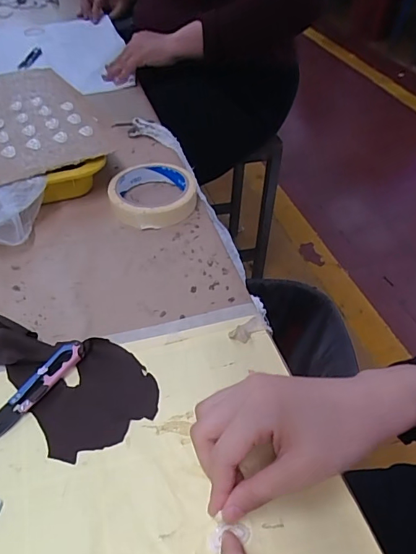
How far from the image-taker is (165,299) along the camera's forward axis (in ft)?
1.292

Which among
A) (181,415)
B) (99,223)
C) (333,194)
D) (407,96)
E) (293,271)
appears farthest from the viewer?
(407,96)

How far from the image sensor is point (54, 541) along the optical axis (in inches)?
9.82

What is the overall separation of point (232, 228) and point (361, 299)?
0.510 metres

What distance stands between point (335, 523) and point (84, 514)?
157mm

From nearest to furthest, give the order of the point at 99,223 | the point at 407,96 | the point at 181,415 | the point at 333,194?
the point at 181,415 → the point at 99,223 → the point at 333,194 → the point at 407,96

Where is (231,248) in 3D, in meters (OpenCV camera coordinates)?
(0.037, -0.045, 0.711)

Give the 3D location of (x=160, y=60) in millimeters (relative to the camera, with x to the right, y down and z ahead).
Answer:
(-87, -387, 808)

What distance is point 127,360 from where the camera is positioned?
0.342 meters

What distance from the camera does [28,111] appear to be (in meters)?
0.559

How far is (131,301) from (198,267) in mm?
76

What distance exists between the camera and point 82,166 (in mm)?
470

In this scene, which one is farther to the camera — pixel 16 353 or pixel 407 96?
pixel 407 96

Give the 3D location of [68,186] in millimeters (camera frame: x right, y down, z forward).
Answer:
(-154, -98, 476)

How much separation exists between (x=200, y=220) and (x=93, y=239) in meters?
0.117

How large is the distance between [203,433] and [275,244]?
136.3 centimetres

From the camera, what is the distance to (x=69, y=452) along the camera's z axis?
0.288 meters

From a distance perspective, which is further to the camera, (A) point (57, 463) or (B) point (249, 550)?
(A) point (57, 463)

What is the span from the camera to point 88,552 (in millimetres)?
246

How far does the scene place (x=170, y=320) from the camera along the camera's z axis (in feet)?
1.242

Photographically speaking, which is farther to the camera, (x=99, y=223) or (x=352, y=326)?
(x=352, y=326)

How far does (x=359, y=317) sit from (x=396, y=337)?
11.8 cm

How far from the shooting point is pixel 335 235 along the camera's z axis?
63.70 inches
